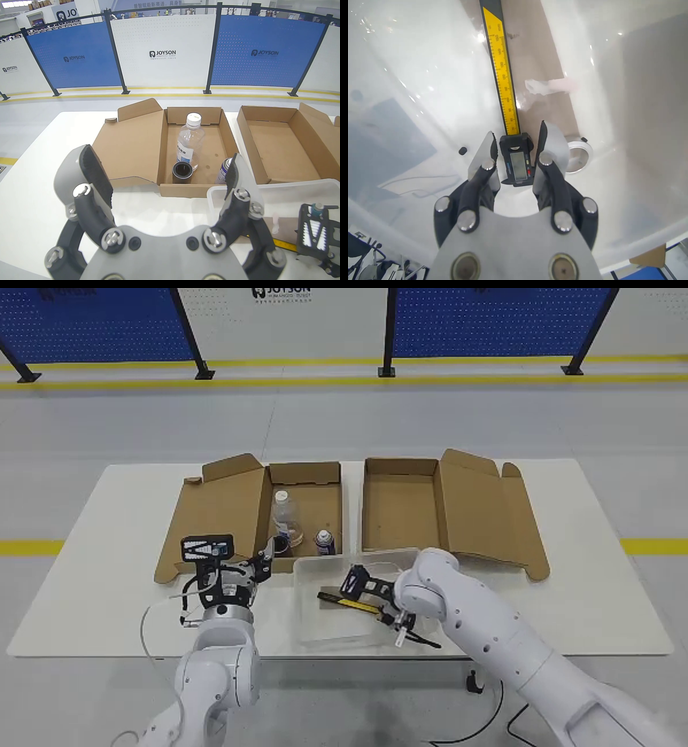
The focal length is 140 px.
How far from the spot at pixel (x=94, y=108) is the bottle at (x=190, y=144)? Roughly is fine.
2304 mm
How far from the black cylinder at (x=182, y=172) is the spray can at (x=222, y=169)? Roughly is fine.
96 mm
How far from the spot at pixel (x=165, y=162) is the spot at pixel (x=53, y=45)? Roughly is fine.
2918 mm
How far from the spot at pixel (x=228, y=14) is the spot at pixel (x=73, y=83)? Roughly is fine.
2758 mm
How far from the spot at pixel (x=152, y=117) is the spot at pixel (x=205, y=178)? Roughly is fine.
283 mm
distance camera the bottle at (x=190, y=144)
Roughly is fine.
321 mm
